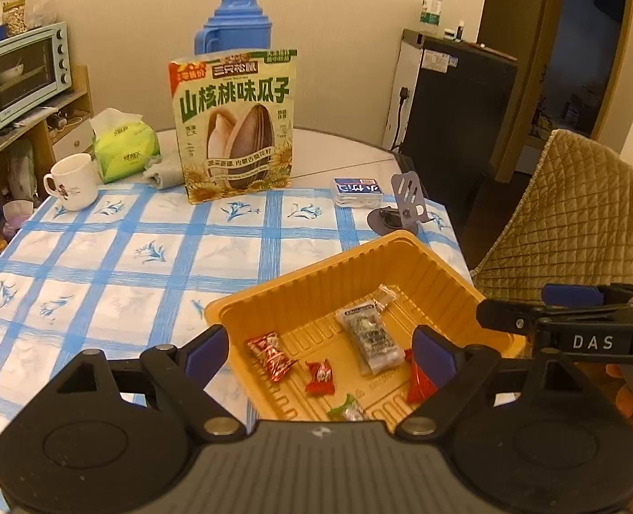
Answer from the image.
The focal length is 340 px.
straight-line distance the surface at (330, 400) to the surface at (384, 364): 7 cm.
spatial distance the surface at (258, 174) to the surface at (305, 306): 29 cm.
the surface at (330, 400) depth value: 32 cm.
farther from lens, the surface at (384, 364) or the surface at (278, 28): The surface at (278, 28).
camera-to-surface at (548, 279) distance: 68 cm.
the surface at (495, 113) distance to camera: 82 cm.
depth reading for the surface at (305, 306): 38 cm.
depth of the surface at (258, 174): 57 cm.
